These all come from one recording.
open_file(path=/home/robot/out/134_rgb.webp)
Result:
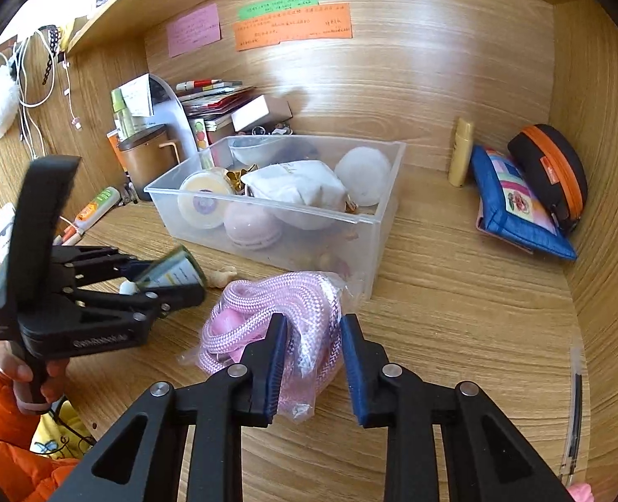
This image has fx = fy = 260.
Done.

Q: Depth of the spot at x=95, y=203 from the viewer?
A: 361 mm
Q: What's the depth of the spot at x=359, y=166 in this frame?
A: 266 mm
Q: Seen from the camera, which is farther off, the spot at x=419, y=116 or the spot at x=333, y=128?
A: the spot at x=333, y=128
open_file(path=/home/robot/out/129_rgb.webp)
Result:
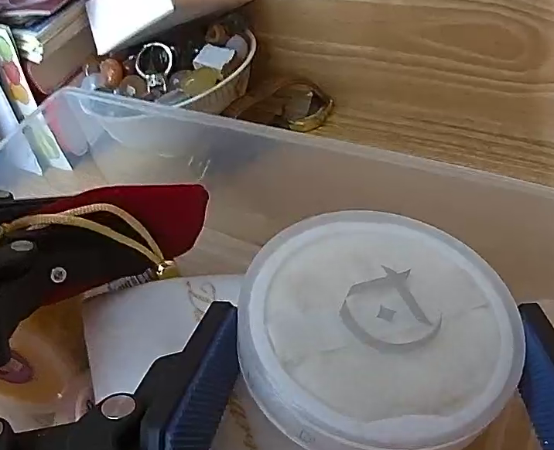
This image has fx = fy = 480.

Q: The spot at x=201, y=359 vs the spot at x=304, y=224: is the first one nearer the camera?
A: yes
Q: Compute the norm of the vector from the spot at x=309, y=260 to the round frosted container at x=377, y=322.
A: 22 mm
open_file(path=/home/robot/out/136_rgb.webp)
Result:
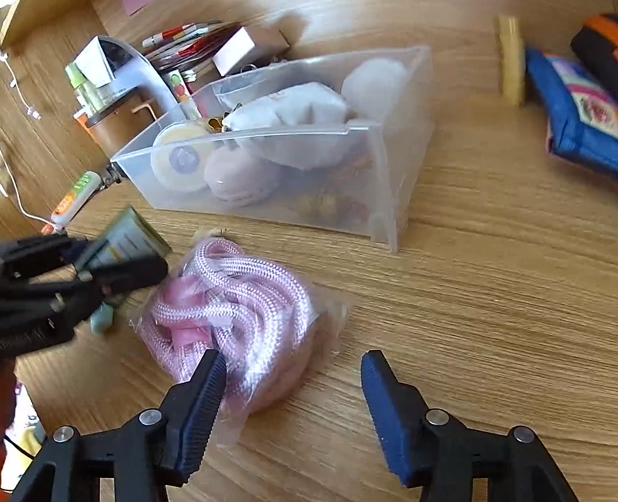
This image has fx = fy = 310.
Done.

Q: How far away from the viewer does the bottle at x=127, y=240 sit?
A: 147 mm
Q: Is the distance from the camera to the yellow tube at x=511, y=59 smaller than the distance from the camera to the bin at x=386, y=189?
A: no
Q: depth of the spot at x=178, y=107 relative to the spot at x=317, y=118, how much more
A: 120 mm
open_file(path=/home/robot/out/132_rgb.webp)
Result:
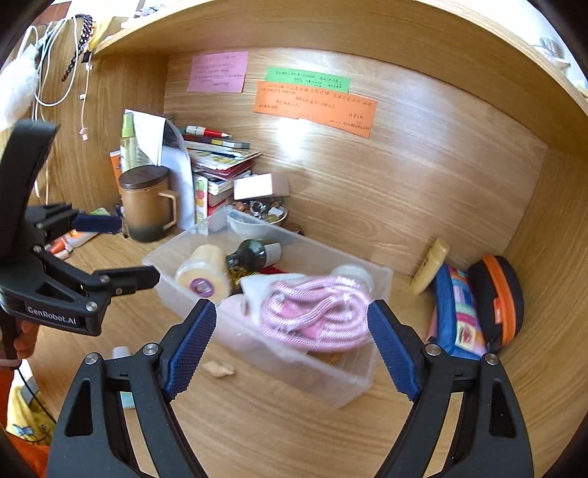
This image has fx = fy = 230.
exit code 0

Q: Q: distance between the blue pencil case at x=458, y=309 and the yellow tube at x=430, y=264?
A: 94 mm
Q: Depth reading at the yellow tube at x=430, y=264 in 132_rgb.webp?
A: 316 mm
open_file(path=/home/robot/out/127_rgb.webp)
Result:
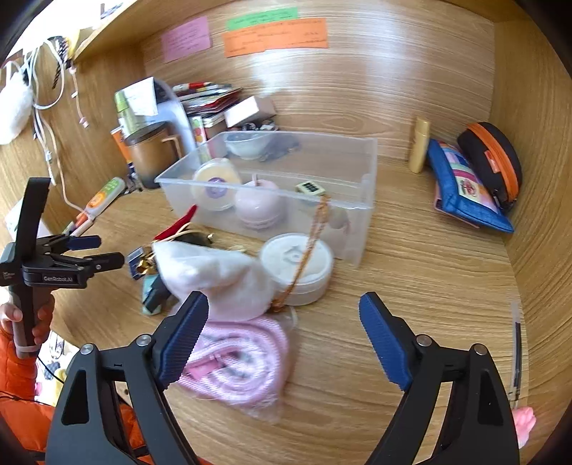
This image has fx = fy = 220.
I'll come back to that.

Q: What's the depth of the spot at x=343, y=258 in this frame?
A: 217 mm
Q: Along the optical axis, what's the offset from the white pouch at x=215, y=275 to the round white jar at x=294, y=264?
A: 66 mm
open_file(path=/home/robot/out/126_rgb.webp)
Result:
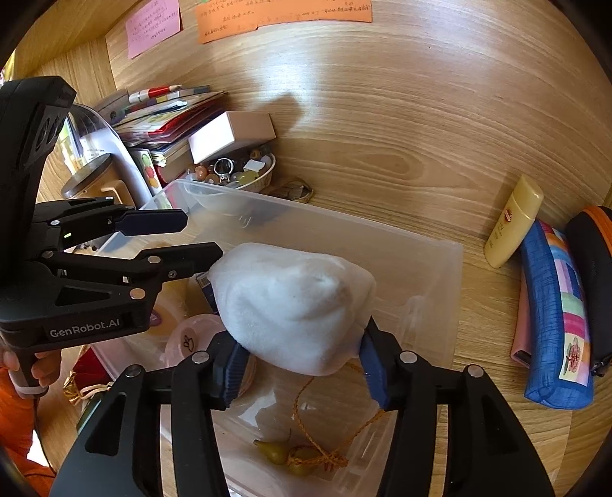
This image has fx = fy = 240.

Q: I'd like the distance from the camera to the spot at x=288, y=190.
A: 279 mm
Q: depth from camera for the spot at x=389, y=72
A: 158 mm
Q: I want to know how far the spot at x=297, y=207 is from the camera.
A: 158 mm
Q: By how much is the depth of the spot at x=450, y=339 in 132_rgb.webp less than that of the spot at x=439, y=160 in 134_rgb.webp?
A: 146 mm
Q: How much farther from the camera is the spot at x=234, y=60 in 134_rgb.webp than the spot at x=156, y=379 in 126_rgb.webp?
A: 293 mm
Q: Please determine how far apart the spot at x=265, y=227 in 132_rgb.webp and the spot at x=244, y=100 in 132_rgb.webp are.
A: 250 mm
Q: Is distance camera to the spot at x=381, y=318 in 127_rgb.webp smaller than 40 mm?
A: no
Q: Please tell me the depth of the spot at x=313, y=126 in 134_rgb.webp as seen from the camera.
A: 403 mm
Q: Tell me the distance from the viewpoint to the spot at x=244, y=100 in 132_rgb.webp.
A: 353 mm
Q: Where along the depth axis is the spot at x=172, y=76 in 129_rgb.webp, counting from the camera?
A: 244 mm
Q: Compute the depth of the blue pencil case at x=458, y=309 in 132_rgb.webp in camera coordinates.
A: 240 mm
